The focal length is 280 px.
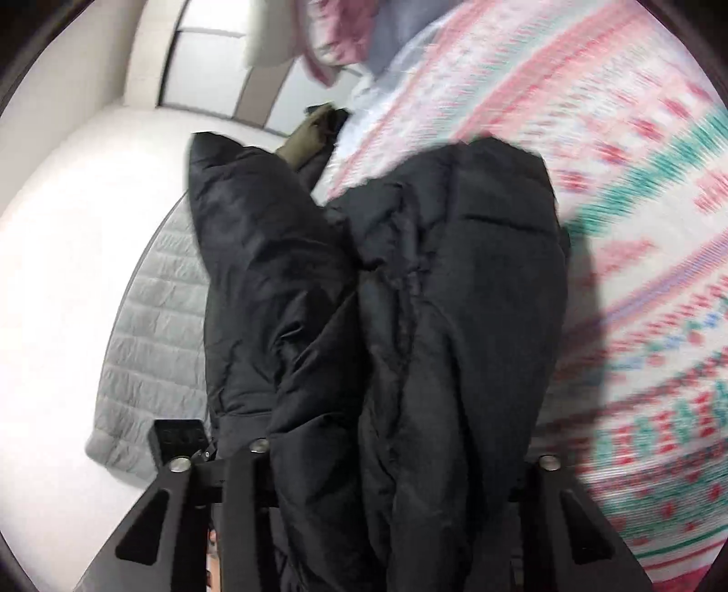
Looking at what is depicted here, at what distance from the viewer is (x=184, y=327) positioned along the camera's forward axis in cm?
91.9

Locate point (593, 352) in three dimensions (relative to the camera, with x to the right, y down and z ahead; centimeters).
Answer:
(7.8, 1.2, 7.1)

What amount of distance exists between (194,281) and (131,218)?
0.63 metres

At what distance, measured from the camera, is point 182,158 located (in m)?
1.33

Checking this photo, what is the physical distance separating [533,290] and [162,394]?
1.08 m

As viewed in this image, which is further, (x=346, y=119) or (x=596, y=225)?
(x=346, y=119)

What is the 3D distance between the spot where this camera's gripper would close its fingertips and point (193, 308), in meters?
1.08

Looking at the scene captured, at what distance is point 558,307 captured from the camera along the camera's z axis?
6.6 centimetres

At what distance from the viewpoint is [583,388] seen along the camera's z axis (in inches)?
2.79

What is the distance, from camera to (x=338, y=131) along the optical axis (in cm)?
74.2

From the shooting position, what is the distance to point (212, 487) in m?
0.06

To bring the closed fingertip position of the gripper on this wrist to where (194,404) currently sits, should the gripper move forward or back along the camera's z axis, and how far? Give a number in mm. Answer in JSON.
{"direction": "forward", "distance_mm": 703}

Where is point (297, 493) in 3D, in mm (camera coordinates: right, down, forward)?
(-19, 51, 68)

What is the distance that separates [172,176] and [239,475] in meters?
1.85

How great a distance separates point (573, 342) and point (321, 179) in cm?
85.1

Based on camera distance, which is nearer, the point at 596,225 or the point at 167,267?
the point at 596,225

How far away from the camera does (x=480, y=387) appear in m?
0.07

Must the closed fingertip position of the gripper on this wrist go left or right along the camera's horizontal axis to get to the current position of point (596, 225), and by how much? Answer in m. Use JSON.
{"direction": "right", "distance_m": 0.089}

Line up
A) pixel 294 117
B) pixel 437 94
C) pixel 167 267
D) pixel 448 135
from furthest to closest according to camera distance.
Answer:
1. pixel 294 117
2. pixel 167 267
3. pixel 437 94
4. pixel 448 135

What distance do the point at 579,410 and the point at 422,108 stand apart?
1.161 feet

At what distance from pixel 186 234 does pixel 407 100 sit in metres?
1.16

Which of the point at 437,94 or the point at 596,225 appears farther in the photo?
the point at 437,94

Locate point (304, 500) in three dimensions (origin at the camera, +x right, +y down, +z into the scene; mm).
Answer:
(-17, 53, 67)

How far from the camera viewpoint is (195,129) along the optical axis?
1.47 meters

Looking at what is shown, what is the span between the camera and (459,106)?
193 millimetres

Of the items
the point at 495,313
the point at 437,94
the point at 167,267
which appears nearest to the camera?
the point at 495,313

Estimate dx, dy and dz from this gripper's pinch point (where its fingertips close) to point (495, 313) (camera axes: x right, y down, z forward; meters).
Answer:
(0.034, -0.037, -0.061)
